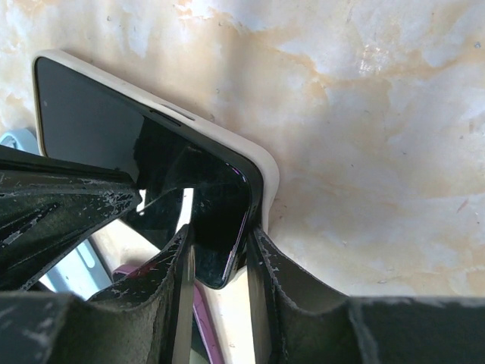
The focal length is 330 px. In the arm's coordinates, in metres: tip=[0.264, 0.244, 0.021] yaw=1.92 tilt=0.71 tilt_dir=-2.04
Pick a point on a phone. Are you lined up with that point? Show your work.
Phone: at (204, 174)
Going straight down, the gripper lands at: (224, 229)
Error right in the picture ≈ -0.003 m
Error up in the picture ≈ 0.029 m
Picture right, in the arm's axes = (cos(yaw), sin(yaw)) = (cos(1.92), sin(1.92)) = (-0.342, 0.940)
Picture up, in the arm's axes = (-sin(yaw), cos(yaw)) = (-0.940, -0.342)
Move = error right × picture right + error up × picture up = -0.003 × (-0.342, 0.940) + 0.029 × (-0.940, -0.342) = (-0.026, -0.013) m
Goal = tip + move = (0.264, 0.244) + (-0.026, -0.013) = (0.238, 0.231) m
Distance to move = √((-0.026)² + (-0.013)²) = 0.029 m
Lined up (within 0.02 m)? 0.029 ≥ 0.02, so no
